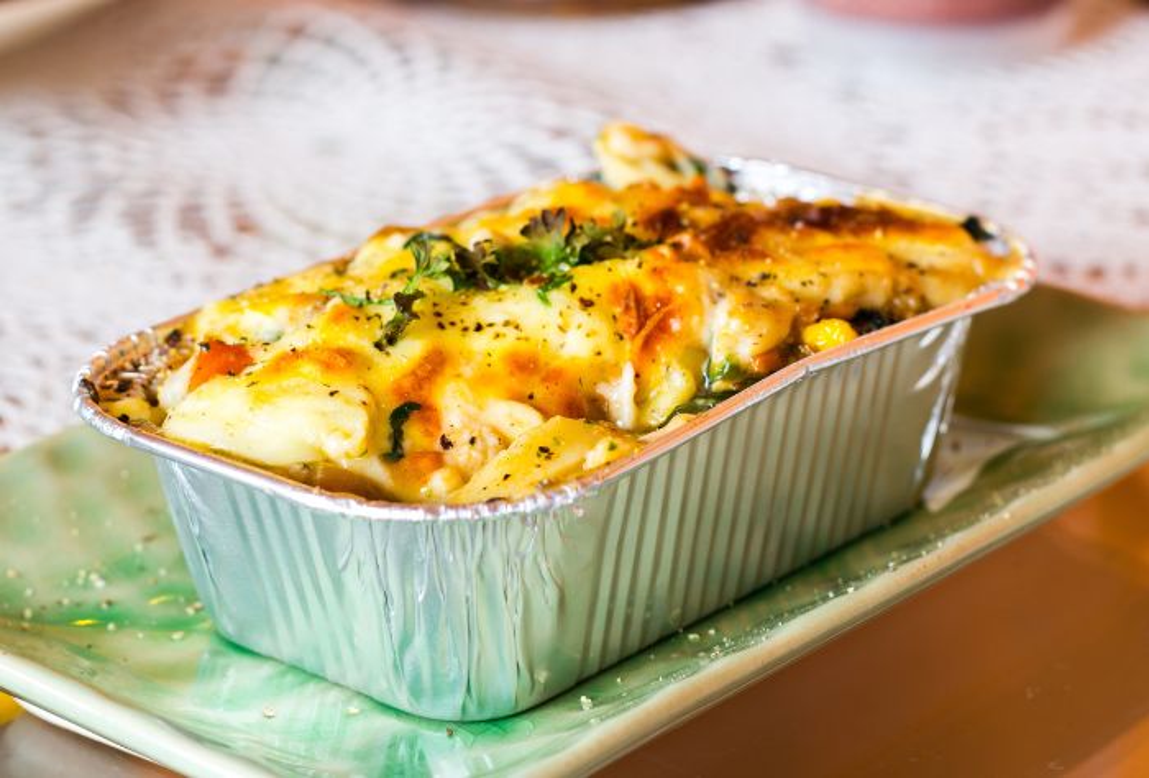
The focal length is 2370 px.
true width of the aluminum foil pan at [580, 534] (cm) = 9
the food inside pan at [544, 329] span (cm) = 16
the aluminum foil pan at [580, 534] depth value (cm) = 38
the aluminum foil pan at [580, 534] end-to-end length (cm) = 15
